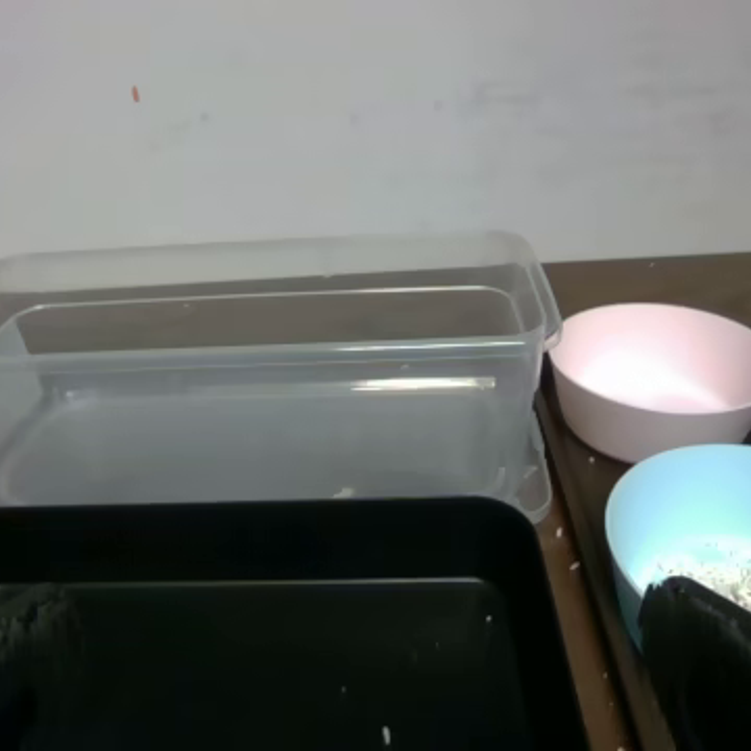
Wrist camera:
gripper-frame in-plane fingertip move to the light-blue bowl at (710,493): right: 6.2 in, down: 4.2 in
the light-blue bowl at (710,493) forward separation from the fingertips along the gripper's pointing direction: 6.9 in
